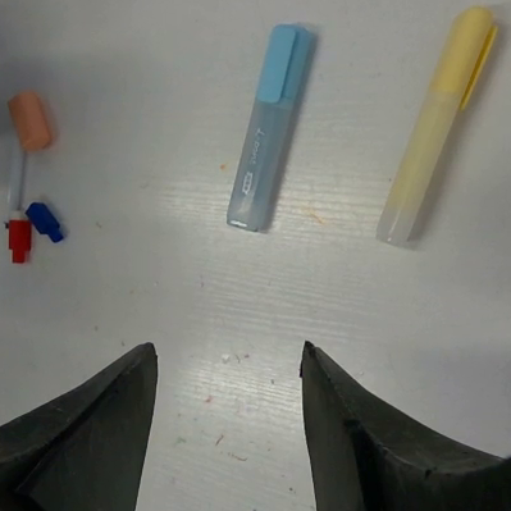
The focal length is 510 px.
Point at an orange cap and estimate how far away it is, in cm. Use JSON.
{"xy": [31, 122], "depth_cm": 36.6}
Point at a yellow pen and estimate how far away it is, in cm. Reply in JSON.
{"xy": [438, 124], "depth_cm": 24.4}
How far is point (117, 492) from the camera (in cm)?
10.5
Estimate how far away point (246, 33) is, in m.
0.304
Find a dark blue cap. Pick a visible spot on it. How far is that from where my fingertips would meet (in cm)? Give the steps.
Where the fingertips would meet: pixel (226, 357), depth ≈ 14.9 cm
Dark blue cap: pixel (45, 220), depth ≈ 37.3 cm
Forward = object depth − fingertip depth = 37.3 − 14.9 = 22.4 cm
Right of the fingertips ≈ -14.2 cm
Down from the fingertips ≈ -7.3 cm
Distance = √(forward² + right² + down²) = √(22.4² + (-14.2)² + (-7.3)²) = 27.5 cm
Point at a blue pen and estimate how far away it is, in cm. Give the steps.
Location: (263, 129)
Edges: (245, 230), (296, 25)
Apparent size = √((296 − 245)² + (230 − 25)²) = 211 px
Actual size ≈ 11.7 cm
Depth = focal length × actual size / apparent size = 510 × 11.7 / 211 = 28.3 cm
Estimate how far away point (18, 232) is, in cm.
38.8
